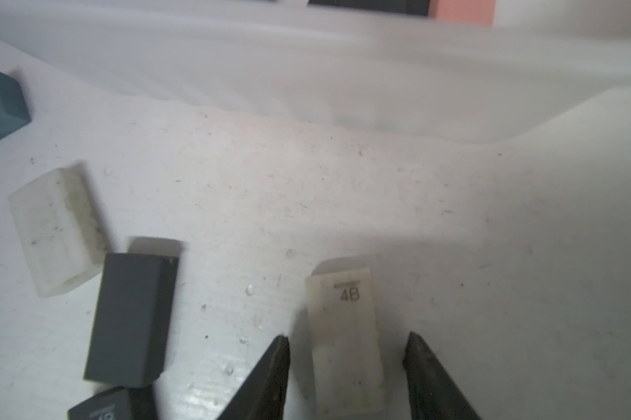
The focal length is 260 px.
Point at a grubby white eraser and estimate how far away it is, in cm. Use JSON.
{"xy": [340, 294], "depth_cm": 9.4}
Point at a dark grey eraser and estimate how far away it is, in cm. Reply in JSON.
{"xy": [127, 351], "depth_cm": 9.6}
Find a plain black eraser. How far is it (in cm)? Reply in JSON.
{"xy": [121, 410], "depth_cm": 9.2}
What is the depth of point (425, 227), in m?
0.105
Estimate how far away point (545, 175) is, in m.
0.106
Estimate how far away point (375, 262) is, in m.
0.105
